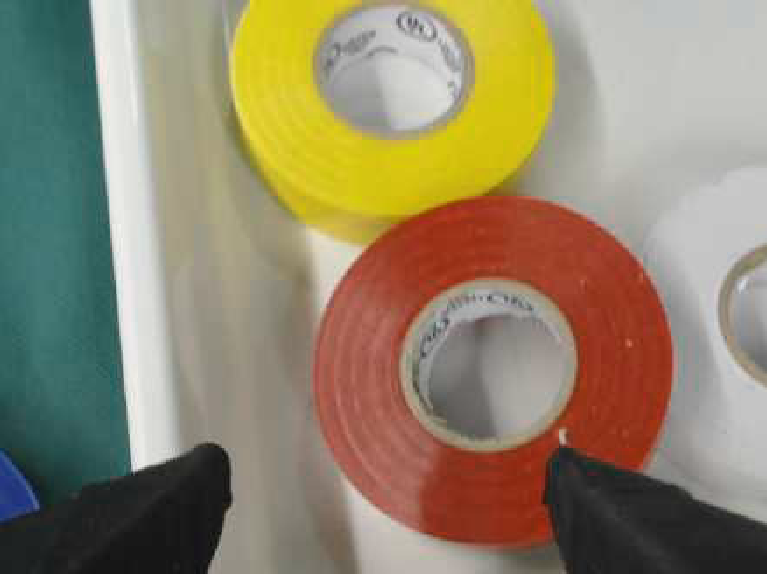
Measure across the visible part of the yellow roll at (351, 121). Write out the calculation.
True size ≈ 6.9 cm
Opposite edges: (240, 121), (545, 121)
Size in pixels = 545 - 240 = 305 px
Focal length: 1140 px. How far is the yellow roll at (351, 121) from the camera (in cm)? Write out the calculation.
Depth = focal length × true size / size in pixels = 1140 × 6.9 / 305 = 25.8 cm
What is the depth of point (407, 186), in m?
0.252
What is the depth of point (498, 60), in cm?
26.3
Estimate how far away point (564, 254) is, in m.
0.236
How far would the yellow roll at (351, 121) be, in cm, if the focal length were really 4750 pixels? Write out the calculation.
Depth = focal length × true size / size in pixels = 4750 × 6.9 / 305 = 107.5 cm
